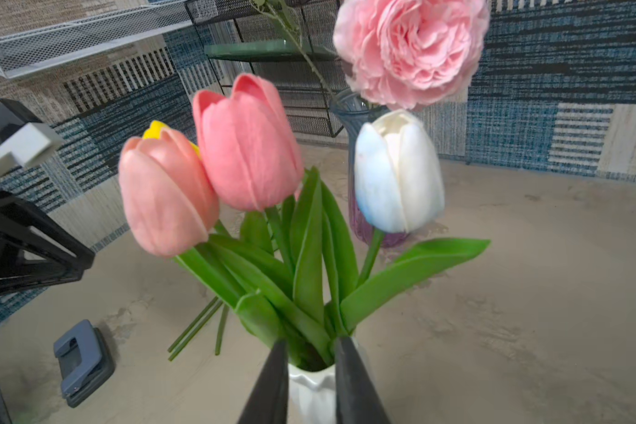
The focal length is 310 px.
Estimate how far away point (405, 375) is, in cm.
34.4
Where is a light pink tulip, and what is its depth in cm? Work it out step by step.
Location: (169, 196)
Edges: (139, 138), (190, 247)
Span in pixels = √((190 − 139)² + (247 − 138)²) = 120 px
Physical span ≈ 3.9 cm
Distance from the camera = focal length × physical span / span in pixels = 310 × 3.9 / 120 = 10.1 cm
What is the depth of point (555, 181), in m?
0.534
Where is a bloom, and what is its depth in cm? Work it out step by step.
Location: (398, 181)
Edges: (385, 114), (406, 231)
Span in pixels = √((406 − 385)² + (231 − 114)²) = 119 px
Physical span ≈ 4.2 cm
Distance from the camera = focal length × physical span / span in pixels = 310 × 4.2 / 119 = 10.9 cm
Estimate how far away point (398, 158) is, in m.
0.107
